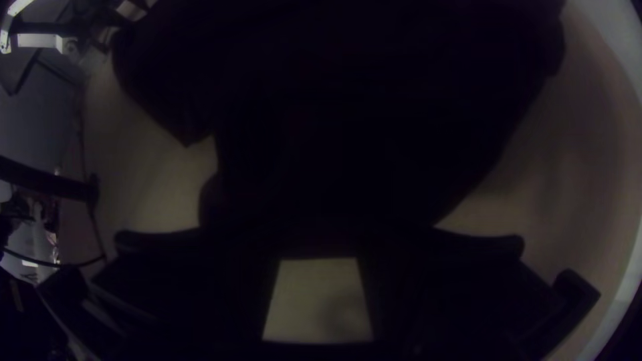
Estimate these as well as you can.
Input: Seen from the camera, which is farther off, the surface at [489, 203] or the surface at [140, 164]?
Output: the surface at [140, 164]
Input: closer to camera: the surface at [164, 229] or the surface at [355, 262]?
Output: the surface at [355, 262]
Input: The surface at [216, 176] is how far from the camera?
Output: 13.7 cm
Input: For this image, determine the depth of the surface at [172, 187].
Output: 16.6 cm
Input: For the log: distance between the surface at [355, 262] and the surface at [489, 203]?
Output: 9.3 cm
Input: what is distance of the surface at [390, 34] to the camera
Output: 12.5 cm
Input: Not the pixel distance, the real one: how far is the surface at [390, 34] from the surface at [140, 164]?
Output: 25.4 cm
